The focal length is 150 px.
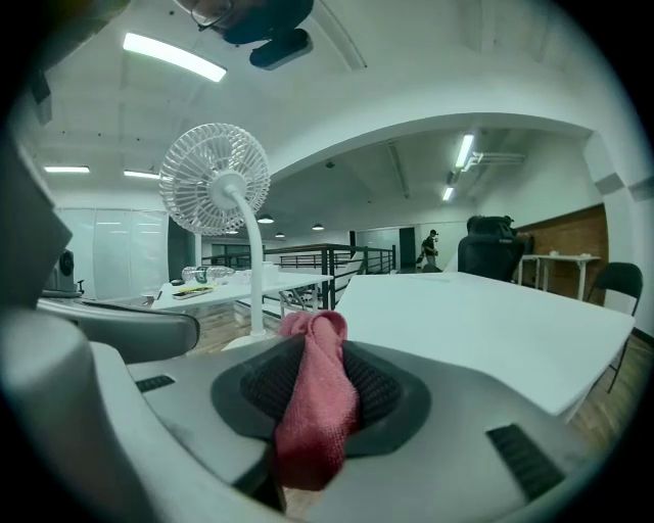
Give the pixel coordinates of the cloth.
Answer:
(316, 399)

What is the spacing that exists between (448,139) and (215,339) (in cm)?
516.4

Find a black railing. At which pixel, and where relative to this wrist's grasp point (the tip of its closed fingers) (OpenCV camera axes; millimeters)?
(327, 265), offset (20, 3, 1595)

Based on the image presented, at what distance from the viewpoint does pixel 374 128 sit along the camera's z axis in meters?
1.218

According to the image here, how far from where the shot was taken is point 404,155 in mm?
3146

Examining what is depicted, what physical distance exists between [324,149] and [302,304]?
5.498ft

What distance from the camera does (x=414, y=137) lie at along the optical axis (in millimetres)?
2481

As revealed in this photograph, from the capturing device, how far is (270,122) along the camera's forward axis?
209.6 cm

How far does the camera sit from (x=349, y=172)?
3.948 metres

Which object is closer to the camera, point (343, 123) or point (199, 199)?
point (199, 199)

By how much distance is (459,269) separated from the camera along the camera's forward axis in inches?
30.48

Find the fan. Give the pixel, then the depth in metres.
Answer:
[215,179], 0.142 metres

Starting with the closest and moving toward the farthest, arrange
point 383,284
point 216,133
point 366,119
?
point 216,133, point 383,284, point 366,119

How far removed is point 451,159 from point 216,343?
18.725 ft

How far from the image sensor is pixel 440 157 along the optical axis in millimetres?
2908

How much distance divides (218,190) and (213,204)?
0.021 meters

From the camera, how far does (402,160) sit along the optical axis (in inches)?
132.37

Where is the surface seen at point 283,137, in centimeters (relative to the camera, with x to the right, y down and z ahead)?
(-65.3, -187.7, 193.8)

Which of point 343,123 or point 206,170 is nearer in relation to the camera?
point 206,170

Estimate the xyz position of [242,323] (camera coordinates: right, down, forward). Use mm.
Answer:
(-1066, 808, 1740)
